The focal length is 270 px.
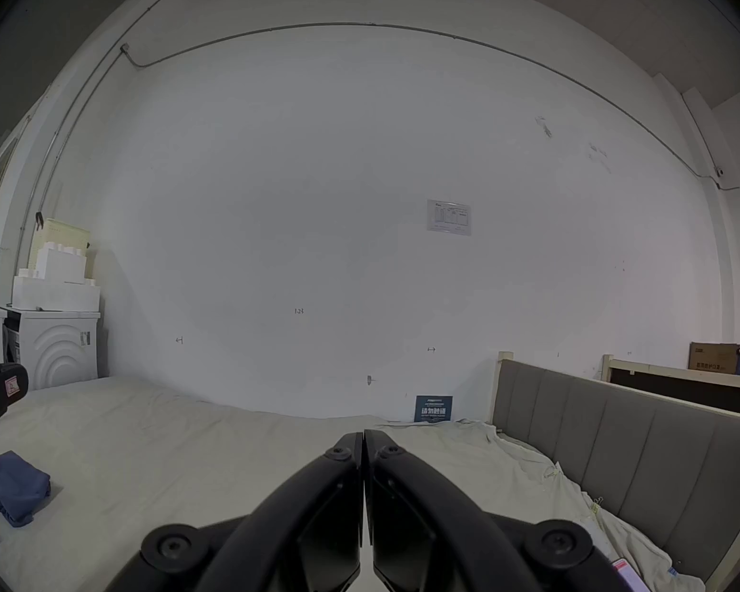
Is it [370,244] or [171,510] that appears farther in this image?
[370,244]

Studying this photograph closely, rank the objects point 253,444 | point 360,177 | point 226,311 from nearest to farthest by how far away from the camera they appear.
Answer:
1. point 253,444
2. point 226,311
3. point 360,177

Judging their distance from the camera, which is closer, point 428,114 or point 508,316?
point 508,316

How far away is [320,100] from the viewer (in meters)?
1.31

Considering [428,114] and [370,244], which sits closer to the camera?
[370,244]

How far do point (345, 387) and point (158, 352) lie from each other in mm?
1033

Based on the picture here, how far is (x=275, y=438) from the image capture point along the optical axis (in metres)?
0.80

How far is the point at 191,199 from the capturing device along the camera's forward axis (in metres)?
1.24

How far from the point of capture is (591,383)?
1.801 feet

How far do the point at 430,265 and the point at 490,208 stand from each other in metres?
0.47

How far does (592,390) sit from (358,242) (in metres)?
1.07

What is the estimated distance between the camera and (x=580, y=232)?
128.5 centimetres

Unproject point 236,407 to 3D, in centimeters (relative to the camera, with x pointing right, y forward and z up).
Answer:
(-64.8, 112.7, -52.7)

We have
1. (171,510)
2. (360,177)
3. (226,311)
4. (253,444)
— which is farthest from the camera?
(360,177)

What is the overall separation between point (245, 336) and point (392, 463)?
4.109 feet

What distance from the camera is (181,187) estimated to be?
1.24 m

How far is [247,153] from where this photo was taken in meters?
1.27

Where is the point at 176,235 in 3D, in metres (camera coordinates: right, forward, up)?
(-1.047, 1.212, 0.347)

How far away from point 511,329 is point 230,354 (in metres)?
1.37

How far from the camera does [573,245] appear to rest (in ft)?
4.18

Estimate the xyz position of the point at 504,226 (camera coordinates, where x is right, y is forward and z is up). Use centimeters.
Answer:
(69.3, 126.7, 36.9)

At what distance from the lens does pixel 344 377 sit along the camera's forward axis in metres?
1.17

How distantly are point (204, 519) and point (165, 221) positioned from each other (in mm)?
1485
